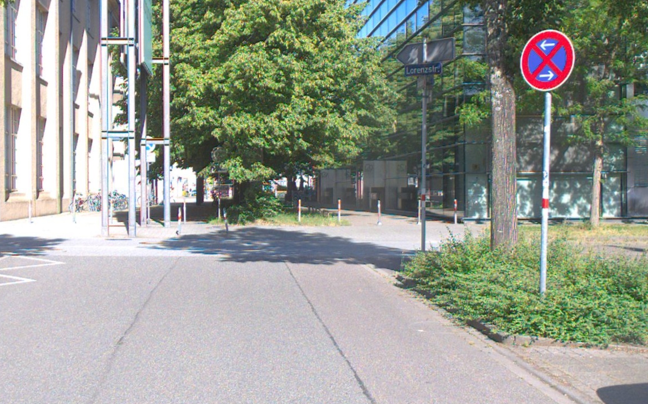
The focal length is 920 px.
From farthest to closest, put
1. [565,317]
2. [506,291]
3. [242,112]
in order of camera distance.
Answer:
[242,112] > [506,291] > [565,317]

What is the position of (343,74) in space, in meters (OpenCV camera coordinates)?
(0.74, -4.61, 34.67)

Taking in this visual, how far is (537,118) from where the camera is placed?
35.8 metres

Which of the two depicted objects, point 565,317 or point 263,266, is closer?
point 565,317

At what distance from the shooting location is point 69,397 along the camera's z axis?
21.5 feet

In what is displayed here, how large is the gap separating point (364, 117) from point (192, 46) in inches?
372

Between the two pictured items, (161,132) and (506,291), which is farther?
(161,132)

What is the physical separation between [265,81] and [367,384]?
24.1 metres

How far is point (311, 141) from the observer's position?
37.0 metres

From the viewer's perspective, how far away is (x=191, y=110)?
108 ft

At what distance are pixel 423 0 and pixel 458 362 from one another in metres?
8.06

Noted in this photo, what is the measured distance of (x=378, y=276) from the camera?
14.8 m

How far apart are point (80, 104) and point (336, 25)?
29.6m

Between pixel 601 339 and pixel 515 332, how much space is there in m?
0.79

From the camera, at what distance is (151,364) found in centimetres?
775

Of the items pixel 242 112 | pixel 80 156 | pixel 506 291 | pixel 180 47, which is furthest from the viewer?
pixel 80 156

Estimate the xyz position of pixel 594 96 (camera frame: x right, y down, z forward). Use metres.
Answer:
(8.70, -3.26, 30.32)

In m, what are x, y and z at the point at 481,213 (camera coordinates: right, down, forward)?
(6.04, 0.41, 36.06)

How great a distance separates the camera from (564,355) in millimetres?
8413

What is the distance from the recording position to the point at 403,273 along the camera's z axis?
1461 cm

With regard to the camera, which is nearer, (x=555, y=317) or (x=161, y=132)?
(x=555, y=317)

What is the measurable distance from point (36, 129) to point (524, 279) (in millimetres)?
34651

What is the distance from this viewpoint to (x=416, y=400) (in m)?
6.72
